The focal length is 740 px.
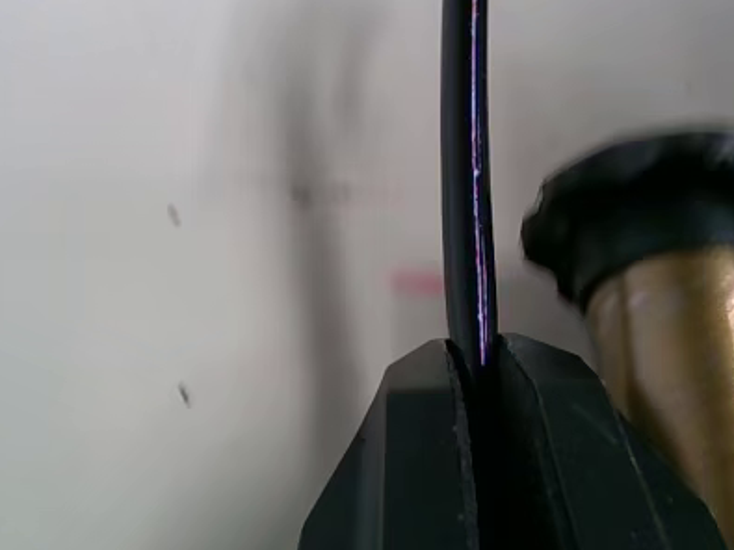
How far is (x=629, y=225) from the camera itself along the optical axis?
0.10 meters

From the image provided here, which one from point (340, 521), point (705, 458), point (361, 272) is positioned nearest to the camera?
point (340, 521)

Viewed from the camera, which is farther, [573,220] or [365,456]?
[573,220]

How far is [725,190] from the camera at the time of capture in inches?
4.12

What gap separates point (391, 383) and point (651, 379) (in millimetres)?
40

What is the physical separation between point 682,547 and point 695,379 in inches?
1.60

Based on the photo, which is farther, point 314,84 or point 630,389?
point 314,84

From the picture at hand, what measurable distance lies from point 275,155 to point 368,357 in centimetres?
4.9

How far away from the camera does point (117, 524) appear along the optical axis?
110 millimetres

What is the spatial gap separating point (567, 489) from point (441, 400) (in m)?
0.02

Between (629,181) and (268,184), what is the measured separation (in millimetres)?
72

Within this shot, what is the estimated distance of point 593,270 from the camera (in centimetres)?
10.6

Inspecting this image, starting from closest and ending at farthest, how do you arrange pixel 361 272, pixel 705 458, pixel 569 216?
pixel 705 458 < pixel 569 216 < pixel 361 272

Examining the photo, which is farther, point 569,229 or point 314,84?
point 314,84

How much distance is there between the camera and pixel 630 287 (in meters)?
0.10

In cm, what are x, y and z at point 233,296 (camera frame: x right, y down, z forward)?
(-2.4, 0.4, 13.3)

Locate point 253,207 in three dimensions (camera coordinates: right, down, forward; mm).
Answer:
(-22, -13, 144)

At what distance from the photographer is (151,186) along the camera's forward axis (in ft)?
0.48

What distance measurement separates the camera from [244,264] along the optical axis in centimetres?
13.7

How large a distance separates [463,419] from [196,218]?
86mm

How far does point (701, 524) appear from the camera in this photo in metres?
0.06

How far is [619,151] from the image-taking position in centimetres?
10.5

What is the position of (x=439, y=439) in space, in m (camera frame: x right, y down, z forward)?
(0.007, 0.015, 0.067)
